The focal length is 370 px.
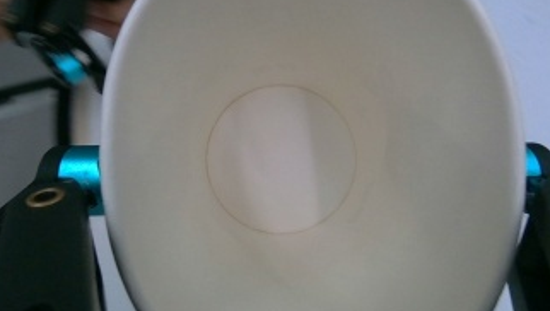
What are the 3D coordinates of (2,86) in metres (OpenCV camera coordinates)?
(-1.160, -0.294, 1.510)

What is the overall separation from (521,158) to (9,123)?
168.7cm

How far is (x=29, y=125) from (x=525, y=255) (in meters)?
1.620

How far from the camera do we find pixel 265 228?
112 millimetres

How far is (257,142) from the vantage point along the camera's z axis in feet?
0.370

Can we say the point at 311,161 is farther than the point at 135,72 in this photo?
Yes

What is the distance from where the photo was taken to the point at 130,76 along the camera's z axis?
0.069 metres

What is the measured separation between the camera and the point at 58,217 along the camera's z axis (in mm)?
57

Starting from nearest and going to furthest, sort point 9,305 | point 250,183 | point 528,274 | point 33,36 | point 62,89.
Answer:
point 9,305, point 528,274, point 250,183, point 33,36, point 62,89

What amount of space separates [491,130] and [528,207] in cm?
1.6

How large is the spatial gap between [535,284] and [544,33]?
13.89 inches

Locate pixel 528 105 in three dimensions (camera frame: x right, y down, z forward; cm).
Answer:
(18.8, -3.8, 28.0)

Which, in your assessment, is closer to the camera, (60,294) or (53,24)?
(60,294)

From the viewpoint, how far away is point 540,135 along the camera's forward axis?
0.859ft

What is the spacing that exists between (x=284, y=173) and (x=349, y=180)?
0.064ft

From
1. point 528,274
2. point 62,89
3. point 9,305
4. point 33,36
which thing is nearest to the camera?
point 9,305

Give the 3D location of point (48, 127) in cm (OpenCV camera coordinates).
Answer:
(-84.2, -10.5, 133.6)

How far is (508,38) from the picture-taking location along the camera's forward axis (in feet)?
1.083

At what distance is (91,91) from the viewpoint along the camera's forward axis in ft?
1.117

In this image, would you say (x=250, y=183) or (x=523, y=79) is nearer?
(x=250, y=183)

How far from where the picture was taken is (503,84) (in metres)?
0.073

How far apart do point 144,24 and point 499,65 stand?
6.9 cm

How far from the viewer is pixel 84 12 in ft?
0.691
